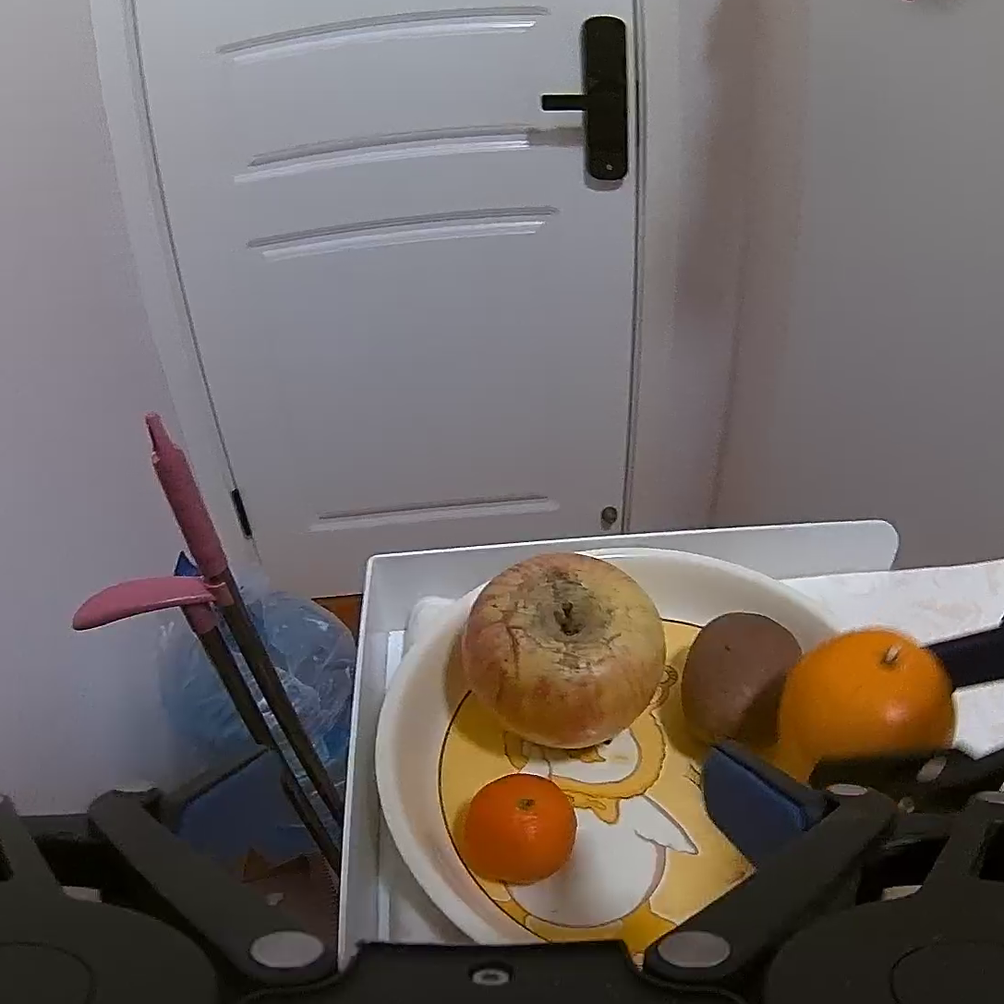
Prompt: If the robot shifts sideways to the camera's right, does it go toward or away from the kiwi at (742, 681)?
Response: Toward.

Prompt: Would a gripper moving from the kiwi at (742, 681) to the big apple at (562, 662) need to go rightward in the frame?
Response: No.

